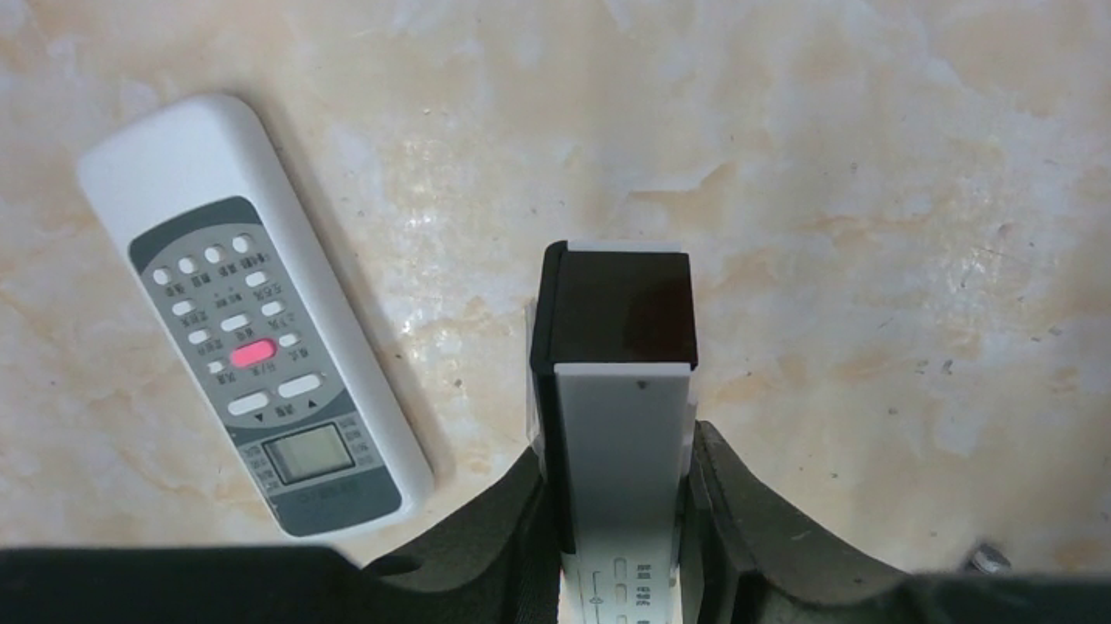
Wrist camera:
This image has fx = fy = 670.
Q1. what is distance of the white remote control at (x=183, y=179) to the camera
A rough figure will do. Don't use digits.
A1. One hundred eighty millimetres

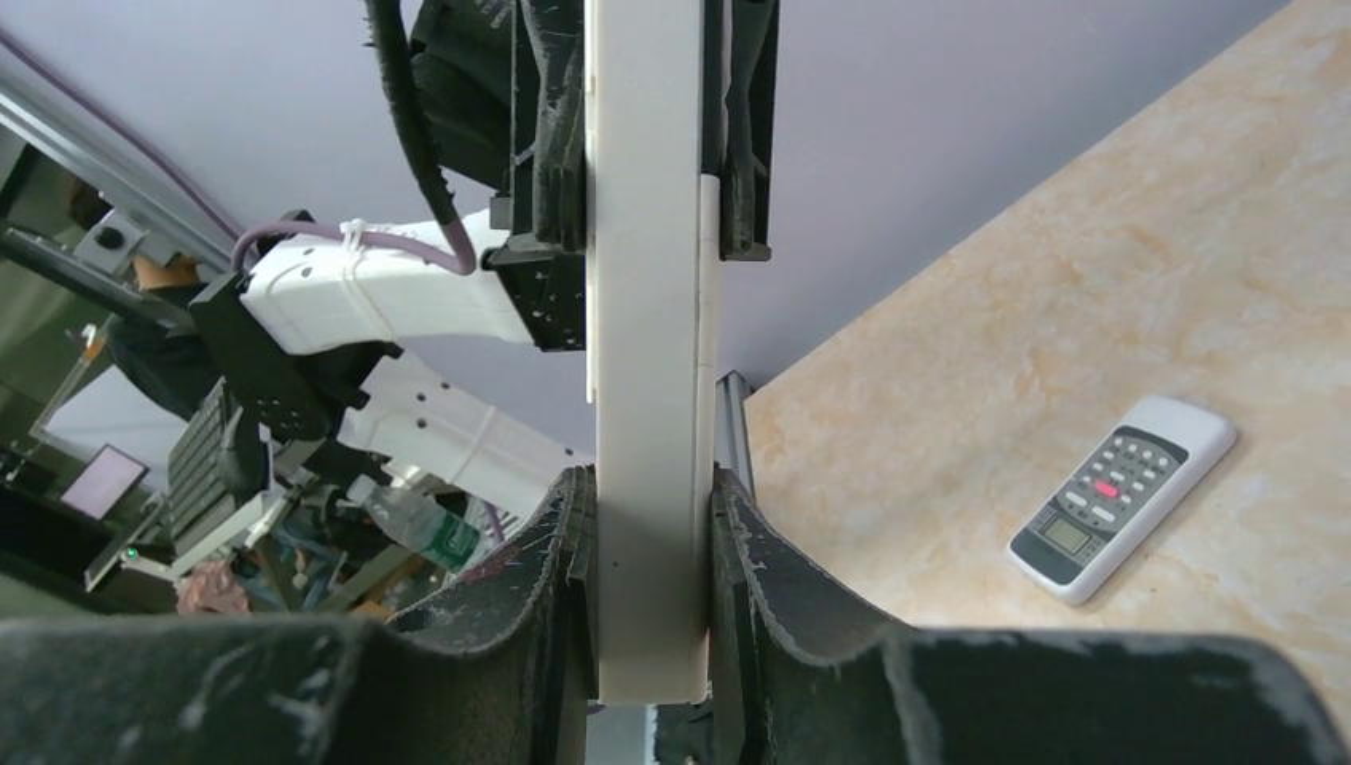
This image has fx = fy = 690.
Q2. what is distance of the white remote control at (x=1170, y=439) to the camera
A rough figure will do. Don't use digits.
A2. Three hundred eighty-four millimetres

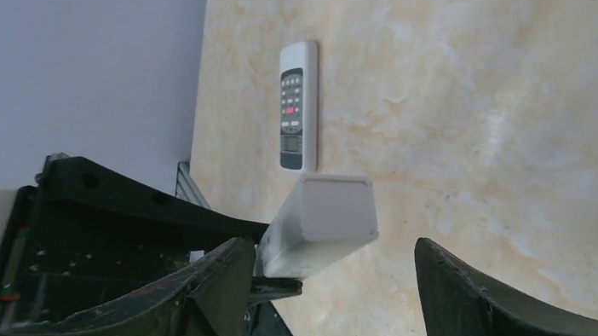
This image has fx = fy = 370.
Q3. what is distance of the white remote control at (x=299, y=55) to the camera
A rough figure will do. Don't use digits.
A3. Three hundred sixty-six millimetres

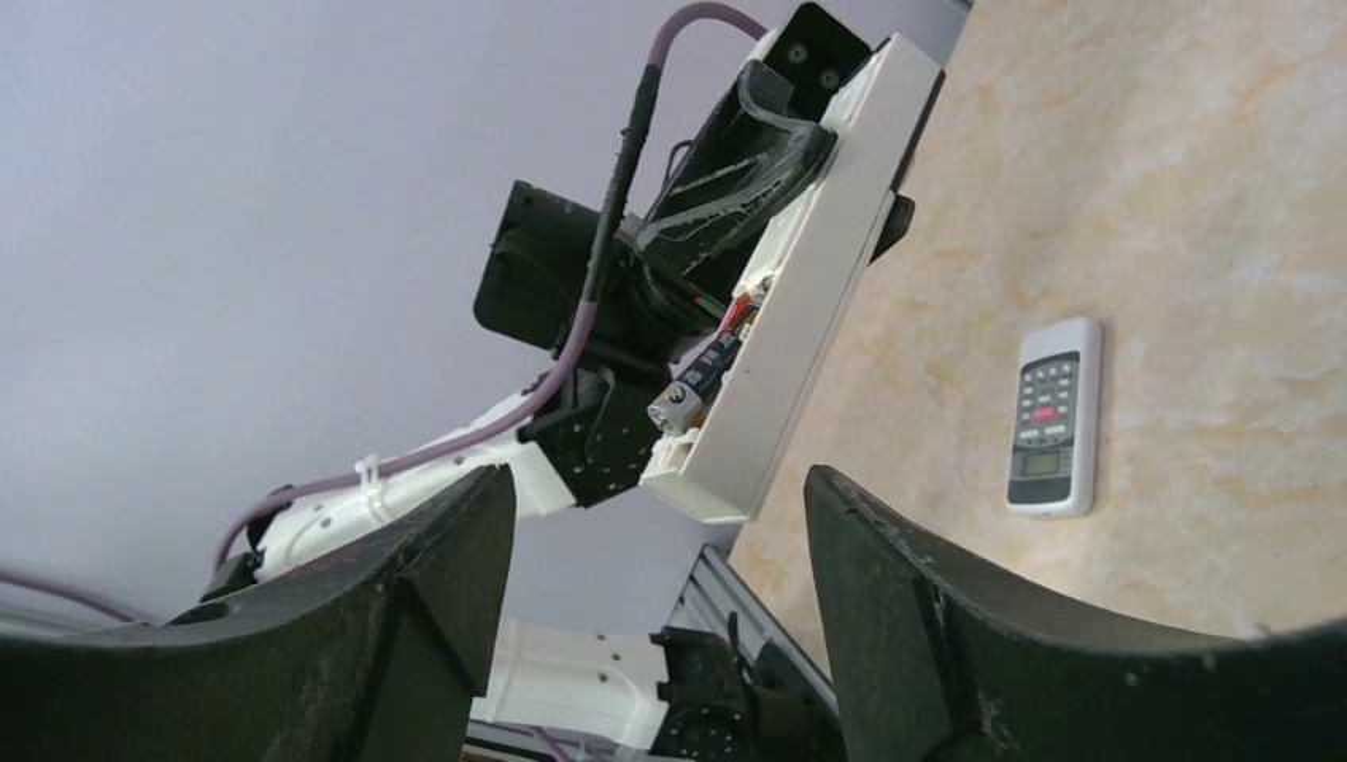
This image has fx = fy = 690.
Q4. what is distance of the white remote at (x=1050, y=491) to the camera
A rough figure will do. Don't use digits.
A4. Four hundred twenty millimetres

